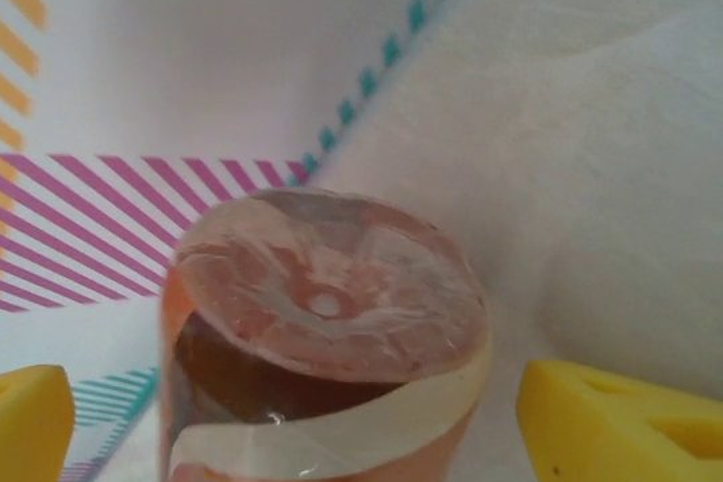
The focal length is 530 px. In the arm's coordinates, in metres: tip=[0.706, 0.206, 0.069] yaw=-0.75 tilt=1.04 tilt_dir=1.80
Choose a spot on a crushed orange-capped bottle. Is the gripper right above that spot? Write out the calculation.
Crushed orange-capped bottle: at (327, 346)
Going straight down, the gripper lands at: (292, 389)
Error right in the image ≈ 0.016 m
Error up in the image ≈ 0.011 m
Image right, in the arm's axes = (cos(yaw), sin(yaw)) = (cos(-0.75), sin(-0.75)) = (0.732, -0.682)
Image up, in the arm's axes = (-sin(yaw), cos(yaw)) = (0.682, 0.732)
Move = error right × image right + error up × image up = 0.016 × (0.732, -0.682) + 0.011 × (0.682, 0.732) = (0.019, -0.003) m
Goal = tip + move = (0.706, 0.206) + (0.019, -0.003) = (0.725, 0.203) m
Distance to move = √(0.019² + (-0.003)²) = 0.019 m
Lined up (within 0.02 m)? 0.019 < 0.02, so yes
